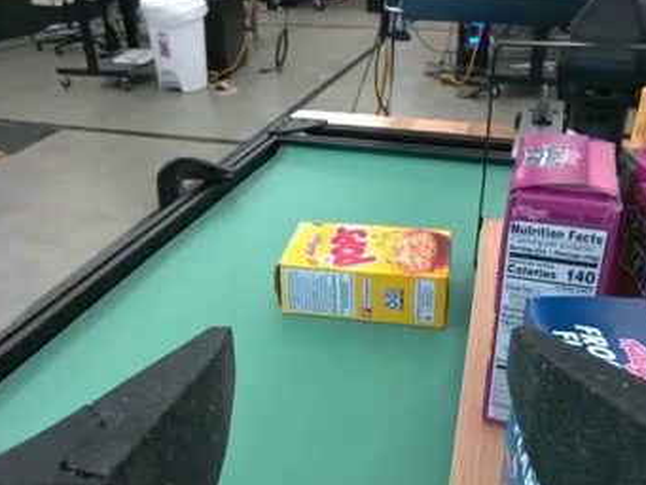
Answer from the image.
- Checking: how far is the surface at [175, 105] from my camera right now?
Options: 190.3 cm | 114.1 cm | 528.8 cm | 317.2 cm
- 317.2 cm
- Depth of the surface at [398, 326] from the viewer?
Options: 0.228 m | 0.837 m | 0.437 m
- 0.437 m
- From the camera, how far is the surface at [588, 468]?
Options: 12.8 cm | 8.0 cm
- 8.0 cm
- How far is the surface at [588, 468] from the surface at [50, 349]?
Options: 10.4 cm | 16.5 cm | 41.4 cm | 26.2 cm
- 41.4 cm
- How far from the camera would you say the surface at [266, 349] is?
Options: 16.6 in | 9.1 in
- 16.6 in
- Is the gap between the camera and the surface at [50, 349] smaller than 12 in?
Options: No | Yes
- No
